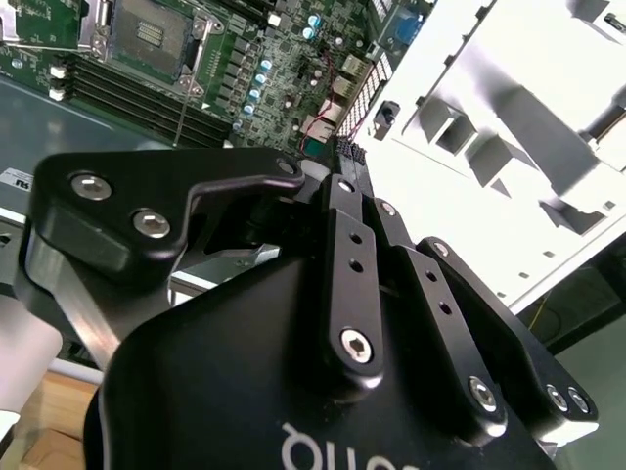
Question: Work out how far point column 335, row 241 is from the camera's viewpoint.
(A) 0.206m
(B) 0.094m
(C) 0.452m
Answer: (B)

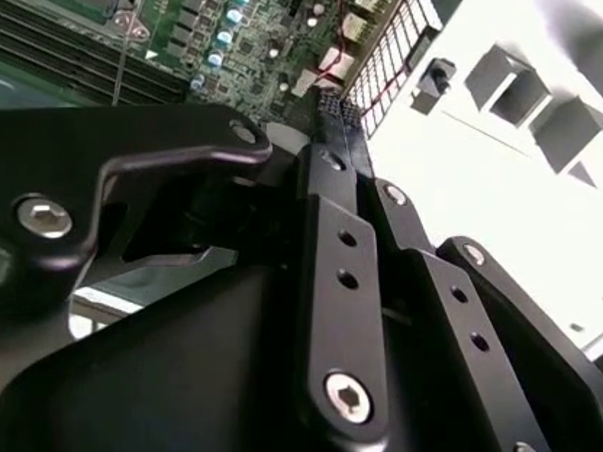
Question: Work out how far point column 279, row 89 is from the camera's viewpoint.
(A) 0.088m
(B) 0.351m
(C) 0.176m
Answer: (B)

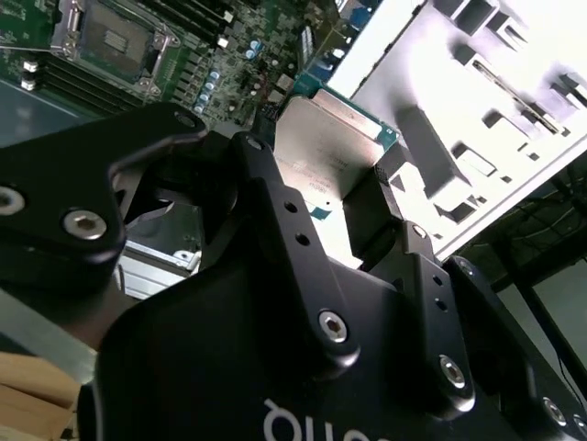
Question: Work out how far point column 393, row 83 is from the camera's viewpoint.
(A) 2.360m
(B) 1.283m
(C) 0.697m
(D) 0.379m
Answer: (D)

